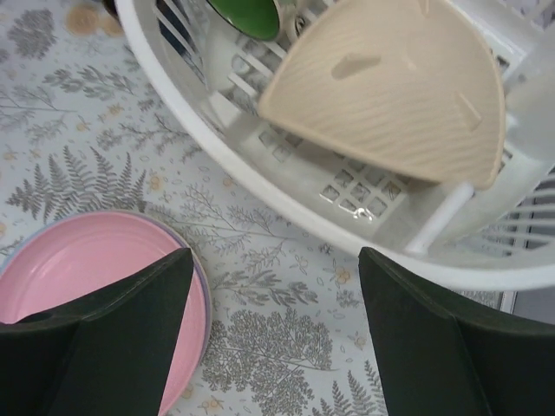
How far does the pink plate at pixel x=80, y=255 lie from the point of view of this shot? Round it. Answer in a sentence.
I'd estimate 33 cm.

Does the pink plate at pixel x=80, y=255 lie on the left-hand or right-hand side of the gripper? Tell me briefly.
Easy: left.

